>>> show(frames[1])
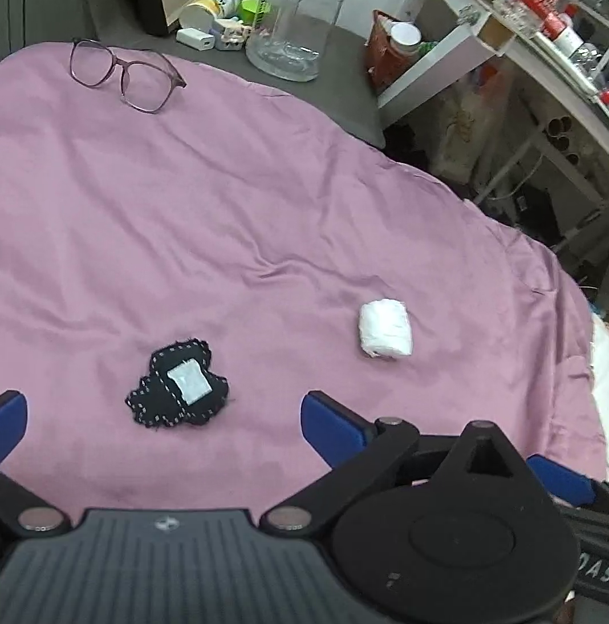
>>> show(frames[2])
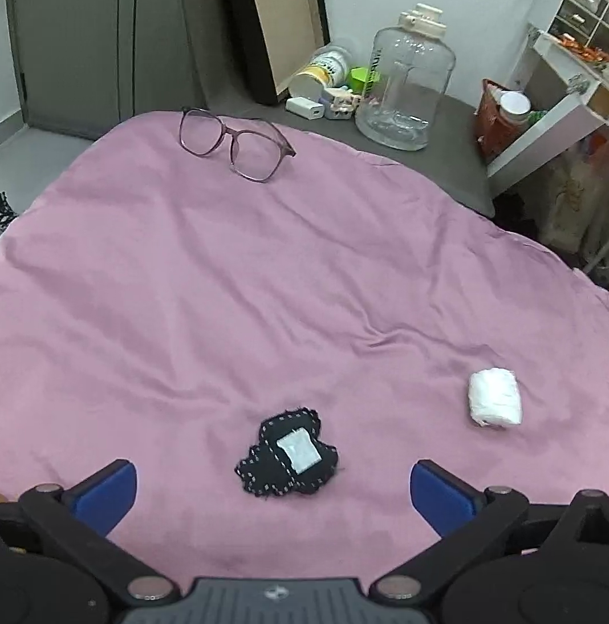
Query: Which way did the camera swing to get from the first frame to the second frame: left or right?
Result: left
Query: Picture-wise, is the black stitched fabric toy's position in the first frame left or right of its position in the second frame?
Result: left
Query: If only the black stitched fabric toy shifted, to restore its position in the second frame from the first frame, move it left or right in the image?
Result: right
